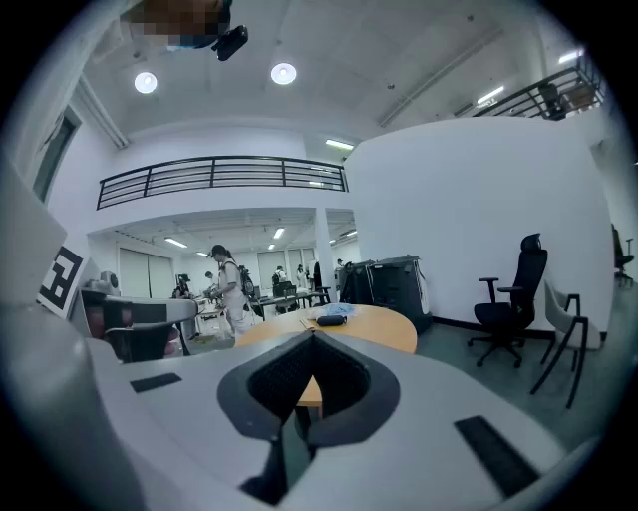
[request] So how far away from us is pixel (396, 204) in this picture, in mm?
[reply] Maybe 2202mm.
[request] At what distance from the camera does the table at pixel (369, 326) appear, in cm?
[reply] I'd estimate 75.2cm.
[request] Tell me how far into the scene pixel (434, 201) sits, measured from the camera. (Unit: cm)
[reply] Approximately 164.8cm.
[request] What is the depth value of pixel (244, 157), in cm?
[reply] I'd estimate 256.7cm.
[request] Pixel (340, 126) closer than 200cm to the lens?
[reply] no
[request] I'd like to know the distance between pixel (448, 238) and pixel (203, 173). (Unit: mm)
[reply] Estimated: 4078mm.
